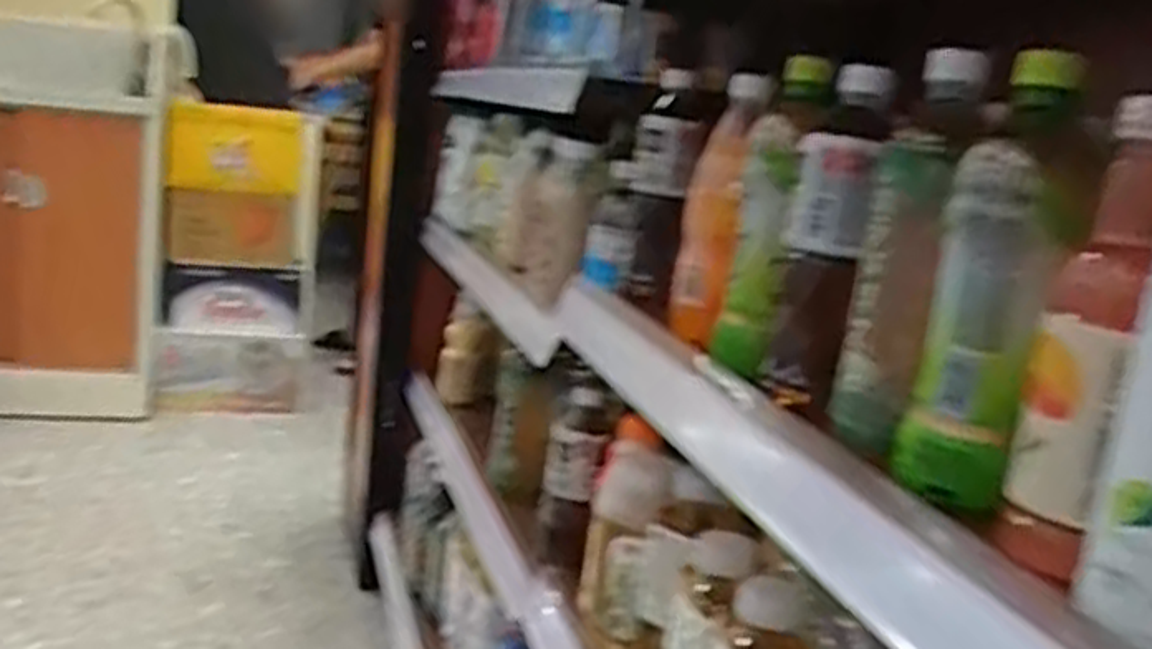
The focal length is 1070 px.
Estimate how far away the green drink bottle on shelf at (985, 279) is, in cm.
49.8
